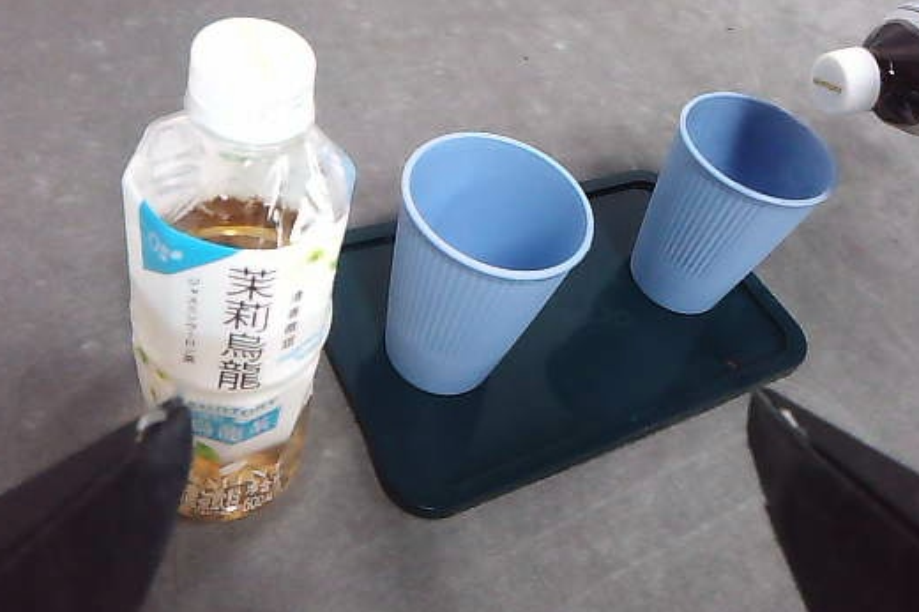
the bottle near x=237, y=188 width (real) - 2 inches
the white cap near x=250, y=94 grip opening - 1 inch
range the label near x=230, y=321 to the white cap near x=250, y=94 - 3 inches
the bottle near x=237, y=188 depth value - 8 inches
